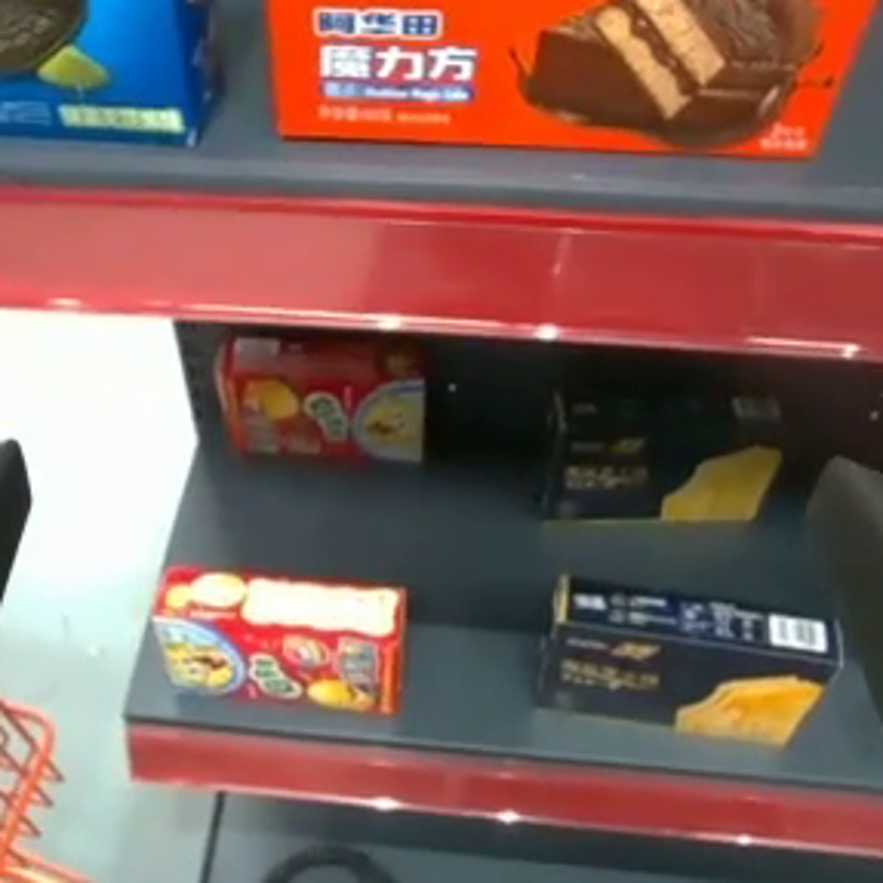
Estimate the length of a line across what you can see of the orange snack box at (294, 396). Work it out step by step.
Actual size ≈ 16.5 cm
Endpoints: (219, 394), (422, 401)
Size in the image = √((422 - 219)² + (401 - 394)²) = 203 px
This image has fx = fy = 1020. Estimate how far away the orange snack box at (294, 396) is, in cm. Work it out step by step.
Distance = focal length × actual size / size in the image = 1020 × 16.5 / 203 = 82.9 cm
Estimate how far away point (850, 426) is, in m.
0.776
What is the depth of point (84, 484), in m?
1.562
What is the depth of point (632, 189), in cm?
31.4
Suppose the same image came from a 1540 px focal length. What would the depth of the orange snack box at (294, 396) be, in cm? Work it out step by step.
Distance = focal length × actual size / size in the image = 1540 × 16.5 / 203 = 125.2 cm
